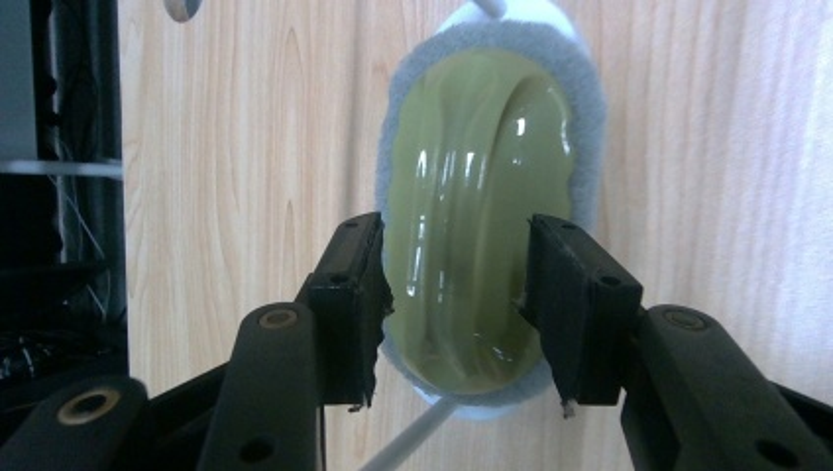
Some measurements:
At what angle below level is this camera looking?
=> 59 degrees.
